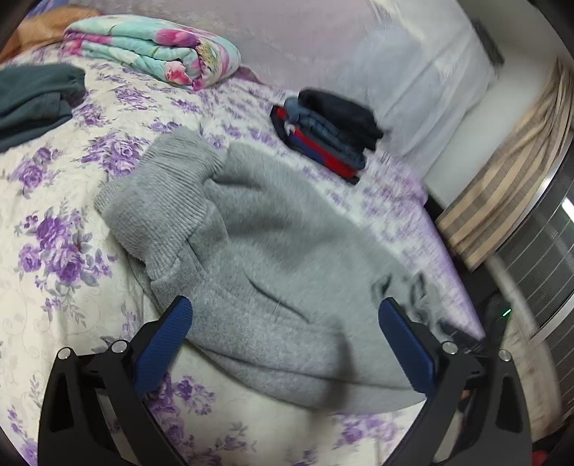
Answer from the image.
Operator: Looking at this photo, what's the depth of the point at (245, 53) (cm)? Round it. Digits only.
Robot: 61
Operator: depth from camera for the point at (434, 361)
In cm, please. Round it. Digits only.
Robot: 6
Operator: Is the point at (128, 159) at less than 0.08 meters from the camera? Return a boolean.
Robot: False
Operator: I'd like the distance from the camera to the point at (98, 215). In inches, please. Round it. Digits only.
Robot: 4
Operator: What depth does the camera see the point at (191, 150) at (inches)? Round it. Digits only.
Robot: 5
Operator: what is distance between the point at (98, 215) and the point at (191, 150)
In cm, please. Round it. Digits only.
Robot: 7
